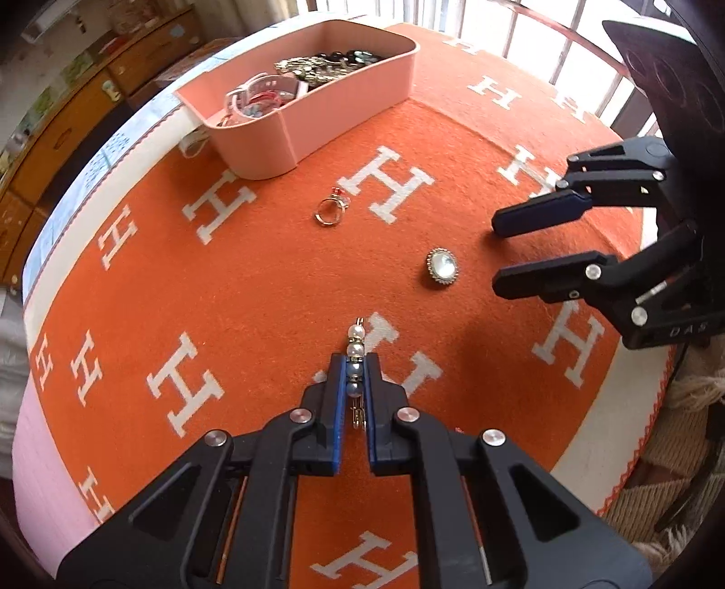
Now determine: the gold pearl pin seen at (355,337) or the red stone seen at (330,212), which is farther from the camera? The red stone is further.
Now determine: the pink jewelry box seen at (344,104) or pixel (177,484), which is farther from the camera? The pink jewelry box seen at (344,104) is further.
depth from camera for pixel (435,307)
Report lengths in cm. 13.7 centimeters, roughly.
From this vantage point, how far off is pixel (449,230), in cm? Close to 15.0 centimeters.
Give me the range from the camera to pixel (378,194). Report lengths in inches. Roughly 6.3 inches from the viewpoint.
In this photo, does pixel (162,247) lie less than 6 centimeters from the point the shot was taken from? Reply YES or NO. NO
